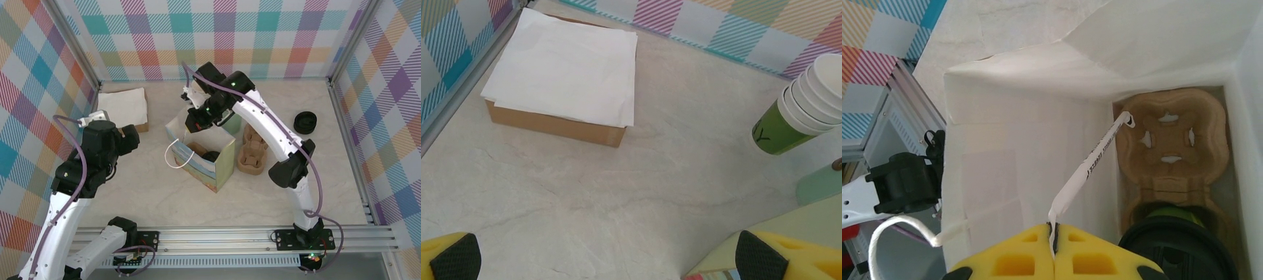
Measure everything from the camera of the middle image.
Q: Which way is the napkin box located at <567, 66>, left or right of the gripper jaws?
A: Left.
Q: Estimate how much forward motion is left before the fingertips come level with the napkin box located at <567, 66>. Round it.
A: 38 cm.
